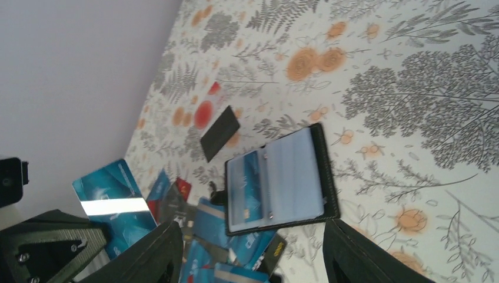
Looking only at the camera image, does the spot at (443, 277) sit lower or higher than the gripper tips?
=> lower
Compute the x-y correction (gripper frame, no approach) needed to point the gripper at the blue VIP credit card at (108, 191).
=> left by 11.9 centimetres, down by 5.0 centimetres
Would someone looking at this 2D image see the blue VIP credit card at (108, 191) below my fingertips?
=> no
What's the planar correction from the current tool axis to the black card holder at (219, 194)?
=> left by 5.2 centimetres, down by 14.5 centimetres
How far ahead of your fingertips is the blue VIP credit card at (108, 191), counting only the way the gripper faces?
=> 9.1 centimetres
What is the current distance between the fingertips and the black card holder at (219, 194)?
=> 26.5 centimetres
